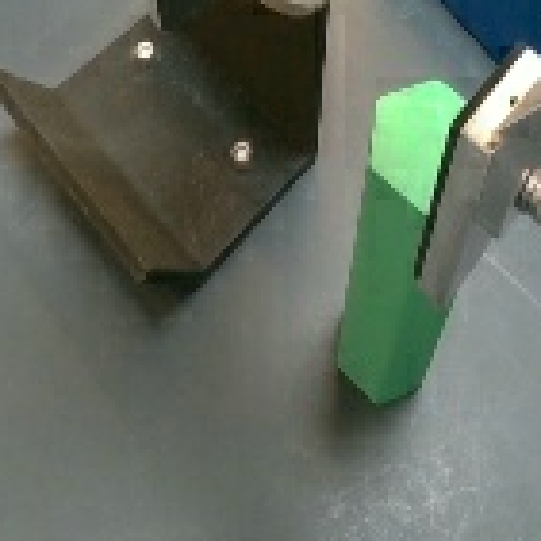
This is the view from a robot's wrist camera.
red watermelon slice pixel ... Red watermelon slice not visible.
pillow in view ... No.
